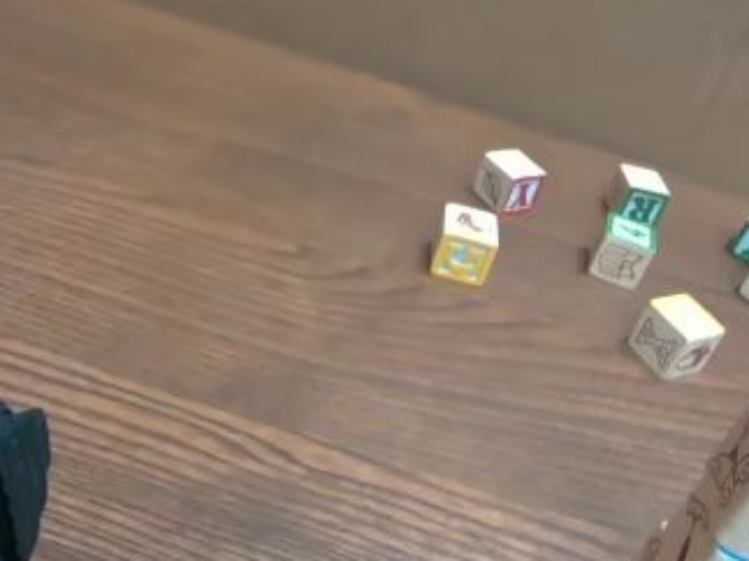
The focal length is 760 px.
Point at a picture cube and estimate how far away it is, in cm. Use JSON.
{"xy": [675, 339], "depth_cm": 38.1}
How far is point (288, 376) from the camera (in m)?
0.32
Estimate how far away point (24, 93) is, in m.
0.47
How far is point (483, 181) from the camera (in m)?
0.50
